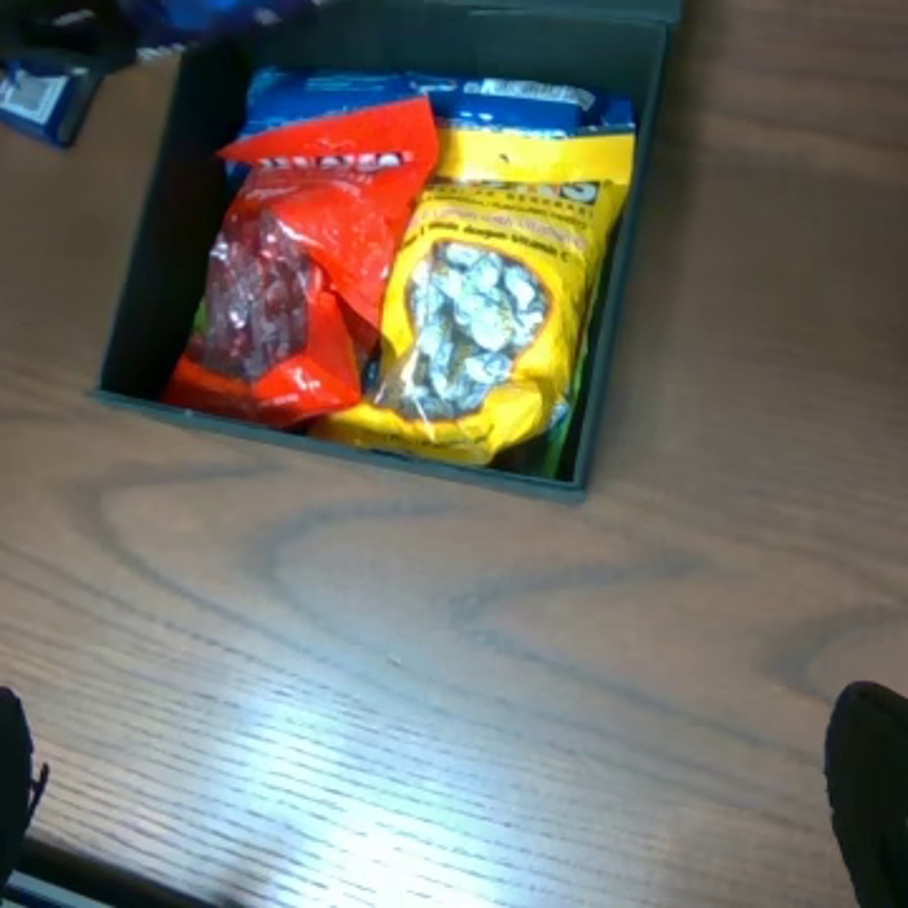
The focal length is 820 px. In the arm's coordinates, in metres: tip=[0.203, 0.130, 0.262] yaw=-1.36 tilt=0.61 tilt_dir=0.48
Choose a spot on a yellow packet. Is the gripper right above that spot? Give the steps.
Yellow packet: pixel (505, 248)
Where the gripper would land: (531, 625)
Offset right in the image ≈ -0.005 m
Offset up in the image ≈ 0.147 m
Image right, in the arm's axes = (cos(yaw), sin(yaw)) = (cos(-1.36), sin(-1.36)) = (0.209, -0.978)
Image up, in the arm's axes = (-sin(yaw), cos(yaw)) = (0.978, 0.209)
Move = offset right · image right + offset up · image up = -0.005 · (0.209, -0.978) + 0.147 · (0.978, 0.209) = (0.143, 0.036) m
Target = tip + move = (0.203, 0.130) + (0.143, 0.036) = (0.346, 0.166) m
Distance to move = √(0.143² + 0.036²) = 0.147 m
Lined up (within 0.02 m)? 0.147 ≥ 0.02, so no
